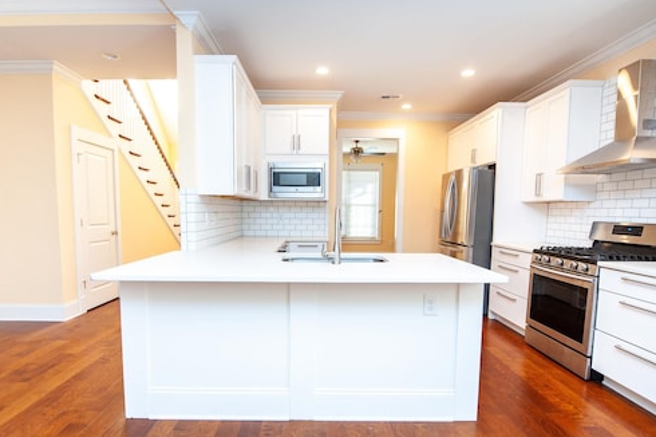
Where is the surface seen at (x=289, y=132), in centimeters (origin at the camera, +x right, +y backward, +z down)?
(-41, -384, -91)

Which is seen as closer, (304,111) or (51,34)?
(51,34)

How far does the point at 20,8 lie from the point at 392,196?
653 cm

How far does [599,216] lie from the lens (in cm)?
330

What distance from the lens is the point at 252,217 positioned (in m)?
4.24

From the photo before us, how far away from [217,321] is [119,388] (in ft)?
3.30

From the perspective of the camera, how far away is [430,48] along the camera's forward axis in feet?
10.4

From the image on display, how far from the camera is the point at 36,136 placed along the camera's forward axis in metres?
3.59

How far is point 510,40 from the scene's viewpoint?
9.95 ft

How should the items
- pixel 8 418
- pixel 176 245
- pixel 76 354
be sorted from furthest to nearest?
pixel 176 245 > pixel 76 354 > pixel 8 418

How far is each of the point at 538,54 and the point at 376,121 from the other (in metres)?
2.30

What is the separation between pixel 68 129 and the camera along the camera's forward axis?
12.4 ft

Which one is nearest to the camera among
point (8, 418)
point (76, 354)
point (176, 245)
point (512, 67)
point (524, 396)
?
point (8, 418)

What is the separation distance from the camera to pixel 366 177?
26.1 feet

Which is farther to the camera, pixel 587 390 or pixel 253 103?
pixel 253 103

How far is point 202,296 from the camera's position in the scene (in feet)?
6.53

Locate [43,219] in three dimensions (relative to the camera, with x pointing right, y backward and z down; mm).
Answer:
(-2954, -3609, 12)

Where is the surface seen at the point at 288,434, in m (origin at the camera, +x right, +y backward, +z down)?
(-0.22, -1.86, 1.16)

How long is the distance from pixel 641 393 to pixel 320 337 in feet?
6.49

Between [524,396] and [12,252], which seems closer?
[524,396]

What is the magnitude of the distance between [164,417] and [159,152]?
495cm

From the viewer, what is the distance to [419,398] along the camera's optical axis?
6.65 ft

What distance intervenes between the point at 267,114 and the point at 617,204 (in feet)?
10.9
